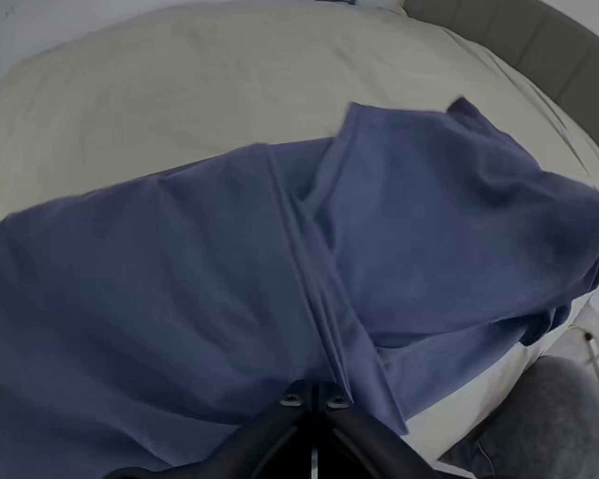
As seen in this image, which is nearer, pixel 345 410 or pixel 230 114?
pixel 345 410

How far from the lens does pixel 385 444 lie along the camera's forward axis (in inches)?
2.21

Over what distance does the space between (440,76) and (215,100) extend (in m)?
0.33

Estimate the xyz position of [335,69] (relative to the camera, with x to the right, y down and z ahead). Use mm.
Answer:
(35, -185, 252)

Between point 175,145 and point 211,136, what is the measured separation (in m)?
0.03

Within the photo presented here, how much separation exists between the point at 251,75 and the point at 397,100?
0.14m

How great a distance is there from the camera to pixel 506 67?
46.3 cm

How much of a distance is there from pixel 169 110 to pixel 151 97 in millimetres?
35

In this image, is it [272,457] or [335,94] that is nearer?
[272,457]

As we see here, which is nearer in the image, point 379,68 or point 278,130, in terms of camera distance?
point 278,130

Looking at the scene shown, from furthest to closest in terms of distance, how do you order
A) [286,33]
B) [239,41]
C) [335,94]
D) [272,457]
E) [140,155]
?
[286,33]
[239,41]
[335,94]
[140,155]
[272,457]

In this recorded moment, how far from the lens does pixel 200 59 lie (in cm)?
23.6

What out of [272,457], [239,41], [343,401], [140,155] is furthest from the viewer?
[239,41]

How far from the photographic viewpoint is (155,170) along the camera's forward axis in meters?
0.15

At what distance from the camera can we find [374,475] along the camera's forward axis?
0.05 metres

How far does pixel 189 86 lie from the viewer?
0.20 meters

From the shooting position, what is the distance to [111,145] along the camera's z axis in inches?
6.08

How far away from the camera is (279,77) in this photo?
0.23m

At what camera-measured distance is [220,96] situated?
196 mm

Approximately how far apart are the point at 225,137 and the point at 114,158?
0.08 m

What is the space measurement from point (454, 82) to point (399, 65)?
0.327 feet

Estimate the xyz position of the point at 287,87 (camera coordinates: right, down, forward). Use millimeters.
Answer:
(-13, -136, 215)

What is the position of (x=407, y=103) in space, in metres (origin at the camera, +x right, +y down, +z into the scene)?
(0.106, -0.142, 0.237)
